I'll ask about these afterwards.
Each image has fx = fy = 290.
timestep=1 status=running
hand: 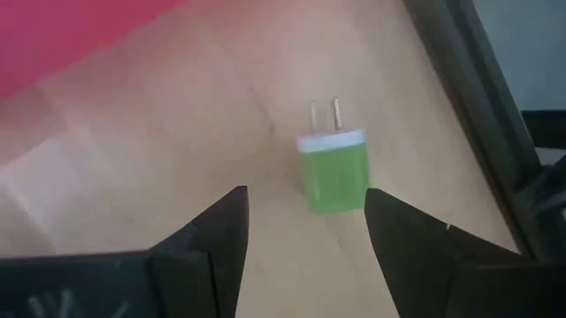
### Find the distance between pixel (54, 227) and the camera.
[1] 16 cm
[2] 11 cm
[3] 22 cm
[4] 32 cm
[1]

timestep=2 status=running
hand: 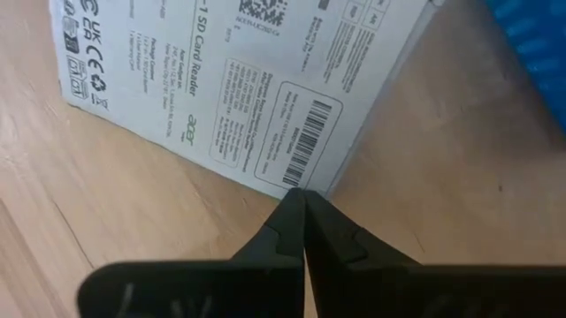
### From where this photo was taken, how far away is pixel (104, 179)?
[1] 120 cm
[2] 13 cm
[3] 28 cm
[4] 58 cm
[2]

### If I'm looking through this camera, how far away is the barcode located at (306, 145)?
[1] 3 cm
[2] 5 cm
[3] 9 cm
[3]

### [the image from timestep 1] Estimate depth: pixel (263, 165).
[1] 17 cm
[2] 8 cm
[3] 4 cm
[1]

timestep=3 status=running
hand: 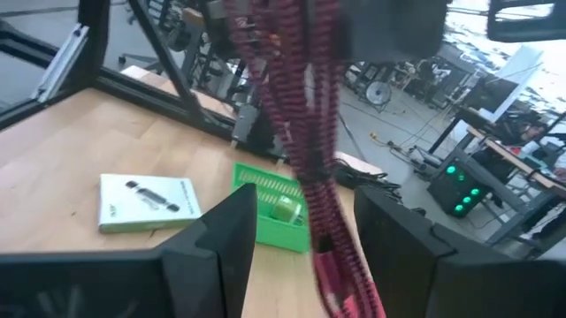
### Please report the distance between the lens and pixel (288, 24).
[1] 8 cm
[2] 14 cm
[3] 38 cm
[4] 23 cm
[1]

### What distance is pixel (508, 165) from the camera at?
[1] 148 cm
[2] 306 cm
[2]

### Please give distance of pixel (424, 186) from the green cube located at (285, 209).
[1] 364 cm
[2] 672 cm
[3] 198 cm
[1]

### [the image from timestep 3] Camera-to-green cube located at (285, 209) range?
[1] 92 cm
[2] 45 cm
[2]

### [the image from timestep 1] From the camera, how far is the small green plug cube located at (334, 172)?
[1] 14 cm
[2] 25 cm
[1]

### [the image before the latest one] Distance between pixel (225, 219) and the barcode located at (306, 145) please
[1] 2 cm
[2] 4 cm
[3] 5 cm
[3]

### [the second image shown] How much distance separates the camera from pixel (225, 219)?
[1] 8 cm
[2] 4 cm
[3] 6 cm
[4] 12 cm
[4]

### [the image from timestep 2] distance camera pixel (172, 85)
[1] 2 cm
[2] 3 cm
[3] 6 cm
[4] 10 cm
[4]

